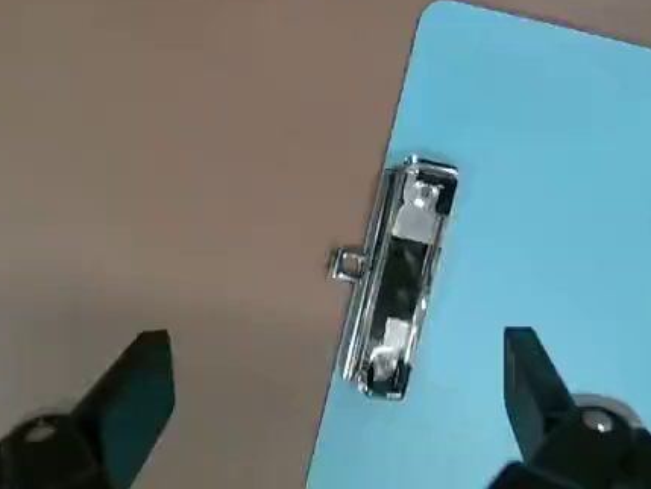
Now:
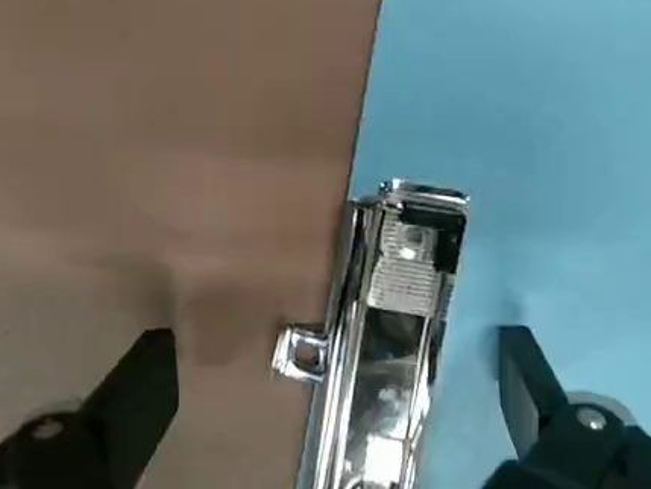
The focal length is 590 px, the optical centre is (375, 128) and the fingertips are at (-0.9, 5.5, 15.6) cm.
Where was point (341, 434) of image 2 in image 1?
[369, 316]
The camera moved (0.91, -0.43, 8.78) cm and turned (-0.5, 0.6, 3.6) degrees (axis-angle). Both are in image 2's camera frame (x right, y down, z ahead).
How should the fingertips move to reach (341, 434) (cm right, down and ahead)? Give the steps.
In image 1: (369, 316)
Lens distortion: small
Corrected for the turn = (369, 316) rotated by (0.5, -0.6, -3.6) degrees = (374, 311)
Disparity in y = 311 - 434 = -123 px
Pixels from centre = 311 - 128 = 183 px
Depth = (focal length · move down - pixels from centre · move ahead) / disparity = (590 · (-0.43) - 183 · 8.78) / (-123) = (-253.7 - 1606.74) / (-123) = -1860.44 / (-123) = 15.1 cm
Right of the camera = (x - centre x) · depth / focal length = (341 - 375) · 15.1 / 590 = -0.9 cm
Down from the camera = (y - centre y) · depth / focal length = (434 - 128) · 15.1 / 590 = 7.8 cm
Offset = (right, down, depth) - fingertips = (-0.9, 7.8, 15.1) - (-0.9, 5.5, 15.6) = (0.0, 2.3, -0.5) cm
Would closing now pinch that exact spot? no
